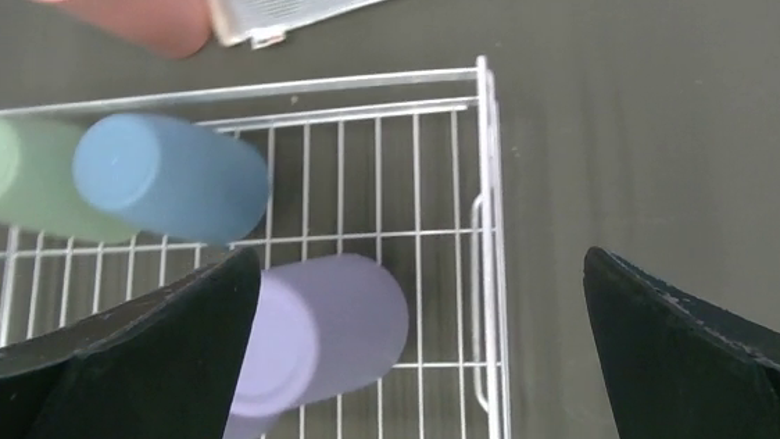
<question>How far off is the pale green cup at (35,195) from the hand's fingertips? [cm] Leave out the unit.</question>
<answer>27.4</answer>
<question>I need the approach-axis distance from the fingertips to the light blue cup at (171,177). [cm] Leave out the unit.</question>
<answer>11.0</answer>
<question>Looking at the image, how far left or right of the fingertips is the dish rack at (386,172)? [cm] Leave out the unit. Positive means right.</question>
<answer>-3.2</answer>
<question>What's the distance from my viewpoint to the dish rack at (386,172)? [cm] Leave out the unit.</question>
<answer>41.7</answer>
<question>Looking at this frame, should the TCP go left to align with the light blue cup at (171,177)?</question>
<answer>yes</answer>
